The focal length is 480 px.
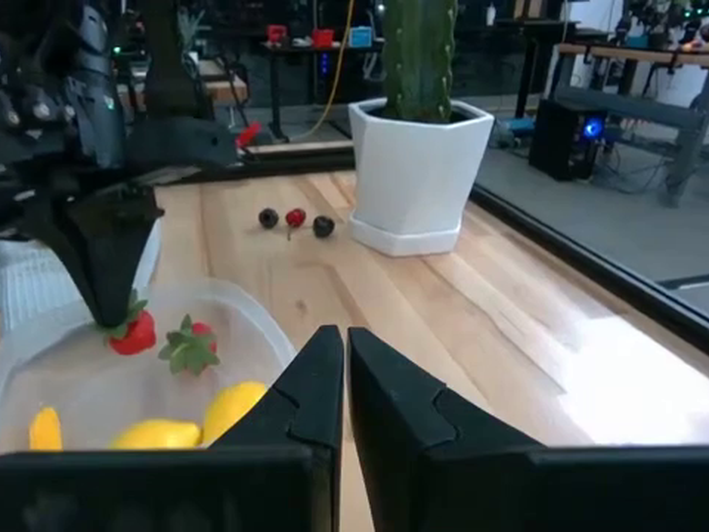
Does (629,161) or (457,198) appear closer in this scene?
(457,198)

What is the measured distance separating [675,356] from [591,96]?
3364 mm

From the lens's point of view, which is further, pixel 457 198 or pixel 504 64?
pixel 504 64

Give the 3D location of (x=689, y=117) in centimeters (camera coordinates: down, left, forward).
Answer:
(-81.7, -182.9, 279.4)

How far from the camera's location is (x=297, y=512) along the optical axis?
0.04m

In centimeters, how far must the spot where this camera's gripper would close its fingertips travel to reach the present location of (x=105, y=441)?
22.7

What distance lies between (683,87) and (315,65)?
2.38 meters

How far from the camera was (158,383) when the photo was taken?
1.013 feet

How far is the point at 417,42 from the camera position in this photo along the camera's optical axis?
16.62 inches

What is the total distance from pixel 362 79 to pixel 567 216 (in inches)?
73.88

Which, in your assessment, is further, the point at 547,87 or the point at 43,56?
the point at 547,87

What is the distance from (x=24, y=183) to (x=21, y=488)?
0.960 feet

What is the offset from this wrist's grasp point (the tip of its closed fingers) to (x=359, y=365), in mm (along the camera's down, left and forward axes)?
(1, -1, -20)

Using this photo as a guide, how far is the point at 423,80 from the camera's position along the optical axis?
439 millimetres

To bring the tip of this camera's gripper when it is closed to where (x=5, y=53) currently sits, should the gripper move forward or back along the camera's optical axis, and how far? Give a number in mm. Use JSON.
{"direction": "forward", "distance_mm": 98}

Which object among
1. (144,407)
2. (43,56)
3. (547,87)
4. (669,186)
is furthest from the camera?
(547,87)

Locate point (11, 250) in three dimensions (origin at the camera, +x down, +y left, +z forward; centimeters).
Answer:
(-1.5, 33.6, 43.8)

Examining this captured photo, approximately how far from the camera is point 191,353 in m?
0.32

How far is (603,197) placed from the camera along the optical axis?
295.6 centimetres

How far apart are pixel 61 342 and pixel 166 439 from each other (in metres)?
0.17

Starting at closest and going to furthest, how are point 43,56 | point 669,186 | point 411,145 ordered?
point 43,56
point 411,145
point 669,186

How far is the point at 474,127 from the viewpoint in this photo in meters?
0.44

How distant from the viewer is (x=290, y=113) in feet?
12.31

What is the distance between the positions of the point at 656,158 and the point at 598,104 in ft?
2.55

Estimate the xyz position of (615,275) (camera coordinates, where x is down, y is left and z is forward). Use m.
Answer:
(0.008, -0.225, 0.438)

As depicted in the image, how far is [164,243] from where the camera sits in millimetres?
494

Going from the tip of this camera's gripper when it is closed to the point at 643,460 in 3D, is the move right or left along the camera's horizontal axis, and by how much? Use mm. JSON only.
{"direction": "right", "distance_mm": 21}
